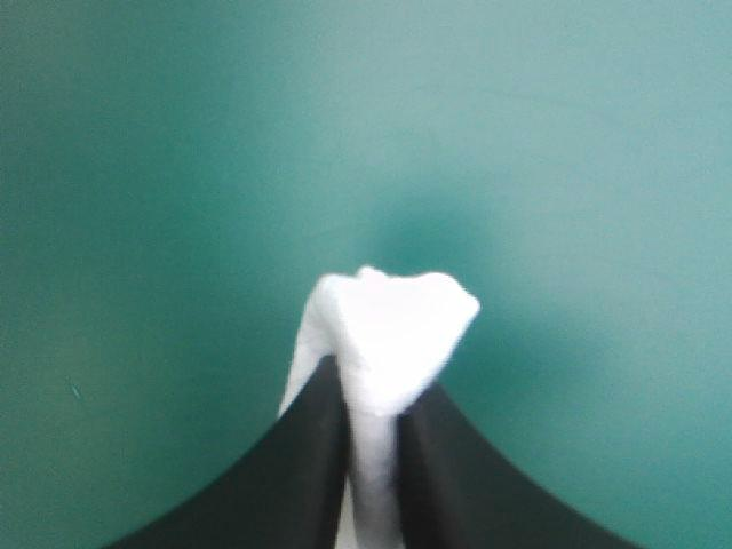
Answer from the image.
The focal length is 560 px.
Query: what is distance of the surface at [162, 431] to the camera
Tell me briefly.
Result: Close to 17.8 centimeters.
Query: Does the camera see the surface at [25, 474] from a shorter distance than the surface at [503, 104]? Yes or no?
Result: No
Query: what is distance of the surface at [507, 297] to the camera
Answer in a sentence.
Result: It's roughly 16.3 centimeters from the lens.
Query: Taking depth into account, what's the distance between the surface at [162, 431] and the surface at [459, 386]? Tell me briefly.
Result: 9.3 centimeters
